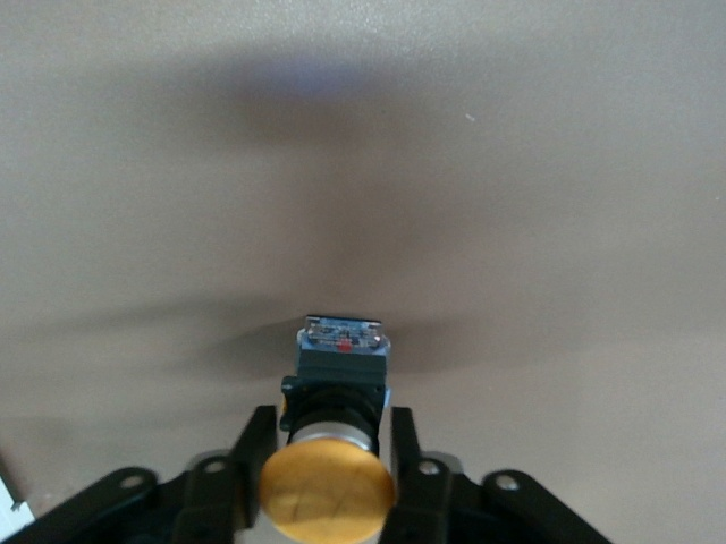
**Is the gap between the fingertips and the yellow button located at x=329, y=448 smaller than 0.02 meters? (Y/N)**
N.

